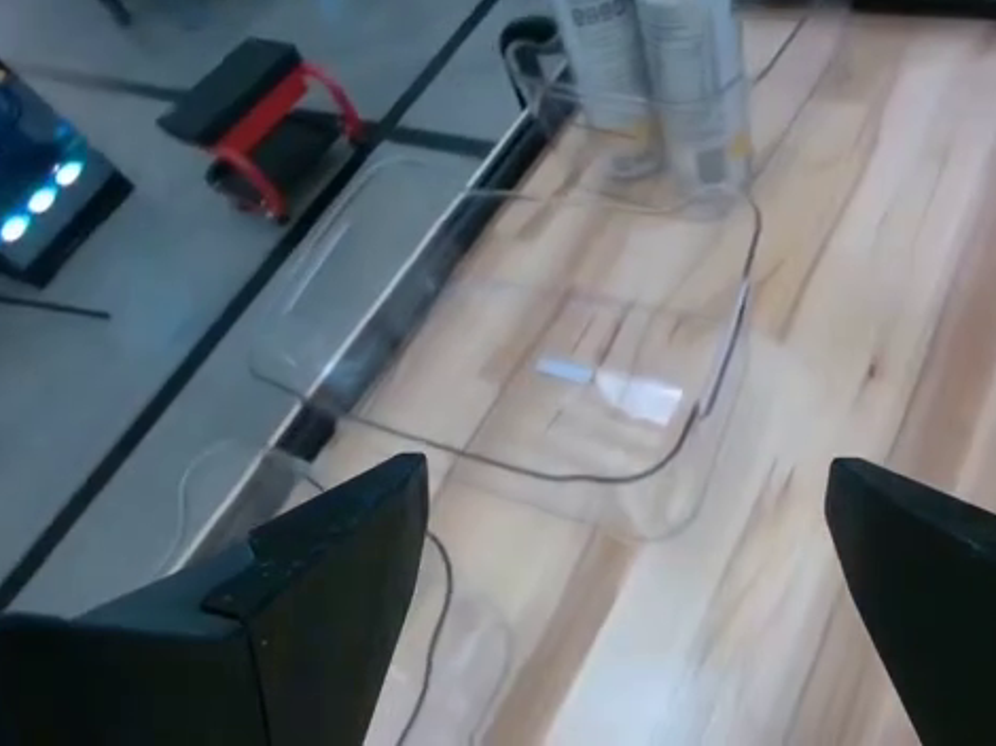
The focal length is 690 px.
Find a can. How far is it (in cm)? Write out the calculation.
Position in the image: (619, 60)
Endpoints: (575, 83), (644, 71)
Size in the image = sqrt((644 - 575)**2 + (83 - 71)**2) = 70 px
True size ~ 4.7 cm
Depth = focal length * true size / size in the image = 690 * 4.7 / 70 = 46.3 cm
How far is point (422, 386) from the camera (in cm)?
46.9
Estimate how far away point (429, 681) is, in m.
0.36
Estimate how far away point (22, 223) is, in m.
2.13
